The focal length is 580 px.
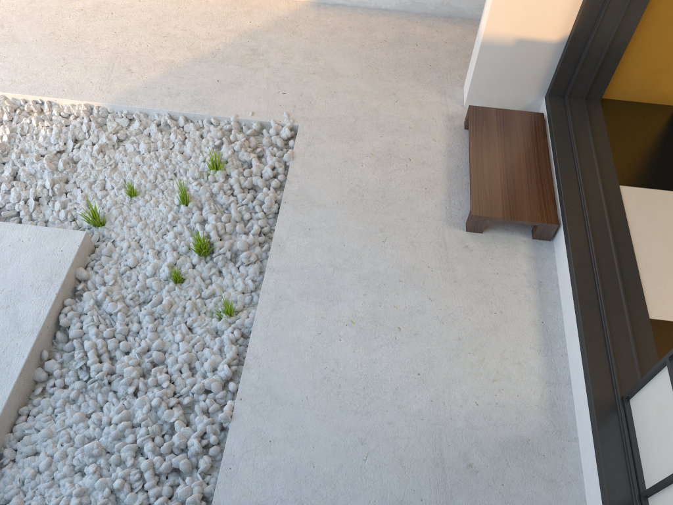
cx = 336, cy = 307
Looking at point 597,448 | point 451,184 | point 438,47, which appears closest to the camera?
point 597,448

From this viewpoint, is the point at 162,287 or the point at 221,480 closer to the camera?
the point at 221,480

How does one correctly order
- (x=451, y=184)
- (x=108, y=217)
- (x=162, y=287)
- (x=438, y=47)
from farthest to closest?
(x=438, y=47) > (x=451, y=184) > (x=108, y=217) > (x=162, y=287)

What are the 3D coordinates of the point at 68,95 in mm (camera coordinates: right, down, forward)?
(-1290, -1017, 2788)

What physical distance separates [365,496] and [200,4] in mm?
2874

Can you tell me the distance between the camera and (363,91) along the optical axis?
2899 mm

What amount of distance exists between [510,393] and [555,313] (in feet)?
1.32

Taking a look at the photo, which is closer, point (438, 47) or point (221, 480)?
point (221, 480)

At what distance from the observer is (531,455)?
6.16 ft

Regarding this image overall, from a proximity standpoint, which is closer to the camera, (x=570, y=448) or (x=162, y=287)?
(x=570, y=448)

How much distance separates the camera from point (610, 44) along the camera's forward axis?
2482 millimetres

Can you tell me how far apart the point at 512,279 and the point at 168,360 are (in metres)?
1.33

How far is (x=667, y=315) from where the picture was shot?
205 cm

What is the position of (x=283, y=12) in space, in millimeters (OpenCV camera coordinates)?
(-299, -1665, 3275)

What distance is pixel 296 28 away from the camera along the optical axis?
3188 millimetres

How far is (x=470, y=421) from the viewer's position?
1933 mm

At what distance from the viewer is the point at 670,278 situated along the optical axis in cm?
214

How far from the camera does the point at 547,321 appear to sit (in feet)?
7.13

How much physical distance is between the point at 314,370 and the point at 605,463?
96 cm

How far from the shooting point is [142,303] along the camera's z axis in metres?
2.20

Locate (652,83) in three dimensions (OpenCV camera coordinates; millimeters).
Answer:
(1442, -1021, 2644)

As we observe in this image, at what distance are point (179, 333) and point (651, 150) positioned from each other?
7.02 ft

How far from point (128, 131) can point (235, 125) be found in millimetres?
493
